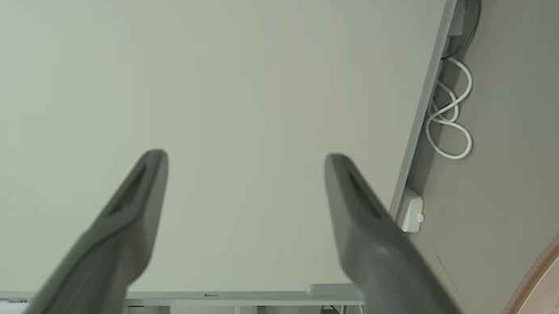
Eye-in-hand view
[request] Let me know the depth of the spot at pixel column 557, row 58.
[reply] 58 cm.
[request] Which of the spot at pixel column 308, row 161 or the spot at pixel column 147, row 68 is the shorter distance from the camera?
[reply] The spot at pixel column 147, row 68.
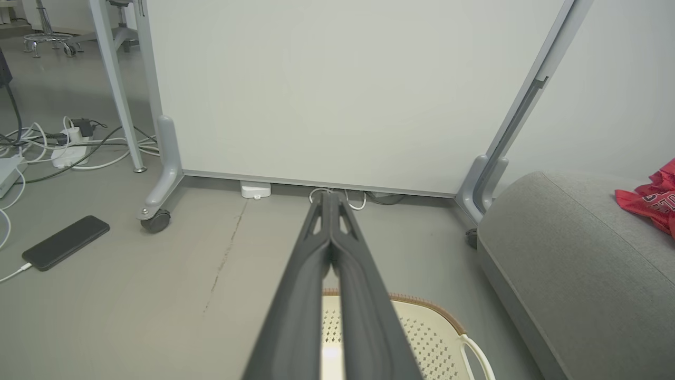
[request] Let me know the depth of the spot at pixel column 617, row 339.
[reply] 34 cm.
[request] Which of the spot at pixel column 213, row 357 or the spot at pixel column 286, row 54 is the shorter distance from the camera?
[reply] The spot at pixel column 213, row 357.
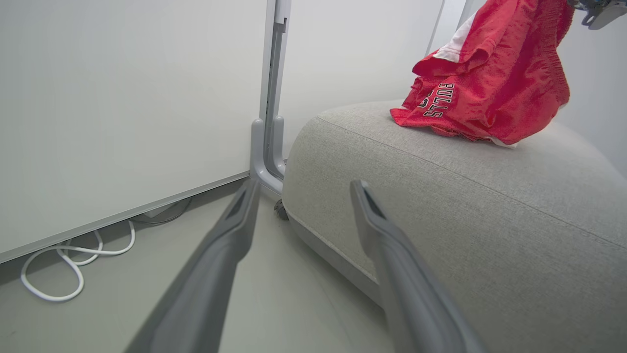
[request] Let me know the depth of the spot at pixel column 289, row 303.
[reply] 46 cm.
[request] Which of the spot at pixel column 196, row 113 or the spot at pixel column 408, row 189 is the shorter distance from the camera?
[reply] The spot at pixel column 408, row 189.
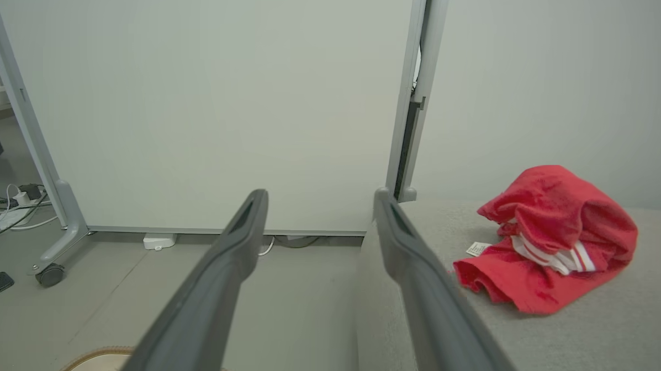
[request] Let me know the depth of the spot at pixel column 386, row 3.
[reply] 58 cm.
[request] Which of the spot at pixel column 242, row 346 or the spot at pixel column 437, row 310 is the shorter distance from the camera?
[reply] The spot at pixel column 437, row 310.
